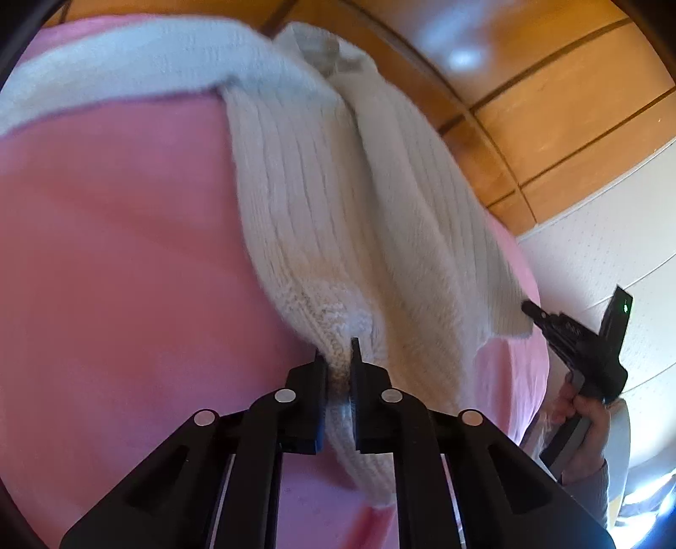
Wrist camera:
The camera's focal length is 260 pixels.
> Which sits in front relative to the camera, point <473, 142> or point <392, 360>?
Point <392, 360>
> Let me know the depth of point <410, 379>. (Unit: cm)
15.0 cm
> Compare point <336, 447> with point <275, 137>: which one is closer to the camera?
Point <336, 447>
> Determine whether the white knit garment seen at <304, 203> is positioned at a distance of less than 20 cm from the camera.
Yes
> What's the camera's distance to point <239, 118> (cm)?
15.2 cm
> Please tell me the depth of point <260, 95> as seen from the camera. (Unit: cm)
16.5 cm
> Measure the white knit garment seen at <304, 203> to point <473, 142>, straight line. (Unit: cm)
56.9 cm
